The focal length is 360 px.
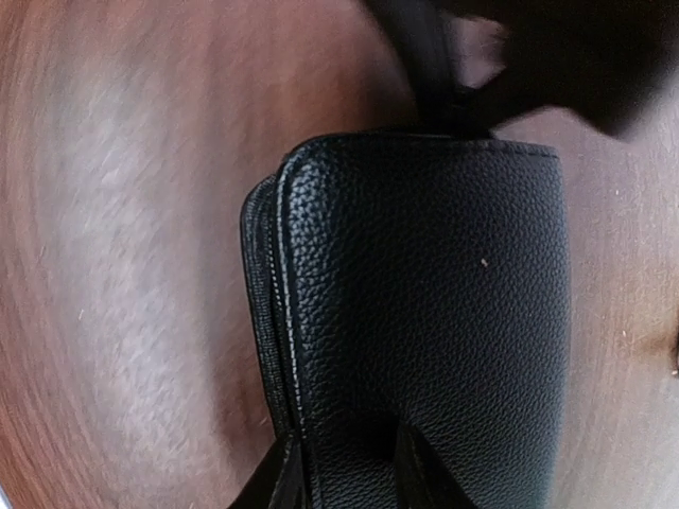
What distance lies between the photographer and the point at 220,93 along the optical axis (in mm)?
98

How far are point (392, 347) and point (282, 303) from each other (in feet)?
0.101

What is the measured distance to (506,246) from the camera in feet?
0.350

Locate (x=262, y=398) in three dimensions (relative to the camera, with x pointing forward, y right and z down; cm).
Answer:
(10.6, -2.6, 4.6)

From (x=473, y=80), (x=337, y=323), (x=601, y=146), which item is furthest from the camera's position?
(x=601, y=146)

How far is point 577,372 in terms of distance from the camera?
0.478 feet

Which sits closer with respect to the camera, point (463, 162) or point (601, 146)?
point (463, 162)

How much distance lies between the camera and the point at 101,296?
0.299ft

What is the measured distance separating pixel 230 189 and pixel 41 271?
0.068 m

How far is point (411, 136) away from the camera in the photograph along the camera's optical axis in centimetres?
9.4

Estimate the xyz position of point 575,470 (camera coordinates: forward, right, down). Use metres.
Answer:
(0.154, 0.136, 0.128)

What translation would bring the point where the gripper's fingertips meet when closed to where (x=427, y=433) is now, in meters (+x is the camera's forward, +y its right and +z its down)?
(0.004, 0.023, -0.001)

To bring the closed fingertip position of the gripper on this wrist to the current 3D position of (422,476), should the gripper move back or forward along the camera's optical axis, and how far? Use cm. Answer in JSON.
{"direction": "back", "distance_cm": 2.6}

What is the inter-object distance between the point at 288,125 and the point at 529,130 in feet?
0.323

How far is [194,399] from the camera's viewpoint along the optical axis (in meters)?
0.100

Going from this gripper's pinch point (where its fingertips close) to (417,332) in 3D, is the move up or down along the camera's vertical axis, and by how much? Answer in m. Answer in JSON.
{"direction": "up", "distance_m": 0.033}

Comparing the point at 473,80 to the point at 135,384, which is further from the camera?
the point at 473,80

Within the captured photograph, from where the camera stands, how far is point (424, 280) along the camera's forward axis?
3.75 inches

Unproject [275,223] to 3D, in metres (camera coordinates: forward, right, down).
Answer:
(0.083, -0.016, -0.007)

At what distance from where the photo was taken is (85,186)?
0.289ft

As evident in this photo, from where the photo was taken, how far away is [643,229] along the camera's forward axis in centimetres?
15.9

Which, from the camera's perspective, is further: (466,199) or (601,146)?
(601,146)

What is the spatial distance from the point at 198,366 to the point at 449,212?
87 mm

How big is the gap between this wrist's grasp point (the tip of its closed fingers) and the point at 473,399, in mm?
40

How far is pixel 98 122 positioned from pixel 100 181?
0.063ft

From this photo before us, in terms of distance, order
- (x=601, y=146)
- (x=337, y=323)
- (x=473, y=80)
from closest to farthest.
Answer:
(x=337, y=323) → (x=473, y=80) → (x=601, y=146)

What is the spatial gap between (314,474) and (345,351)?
0.038 meters
